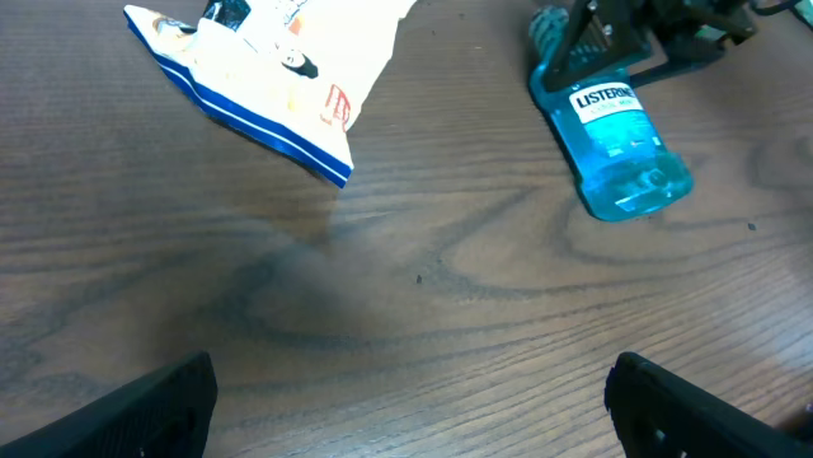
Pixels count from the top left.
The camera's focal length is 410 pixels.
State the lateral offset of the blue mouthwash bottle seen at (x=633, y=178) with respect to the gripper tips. Right: 0.147 meters
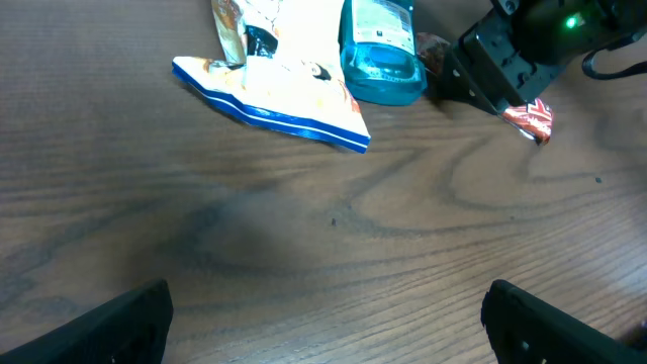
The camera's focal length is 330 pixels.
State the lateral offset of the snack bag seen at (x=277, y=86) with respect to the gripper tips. Left: 0.032 meters
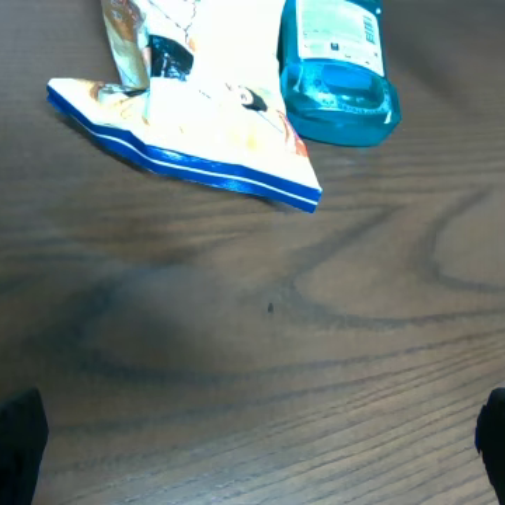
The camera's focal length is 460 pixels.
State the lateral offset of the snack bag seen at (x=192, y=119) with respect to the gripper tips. Left: 0.032 meters
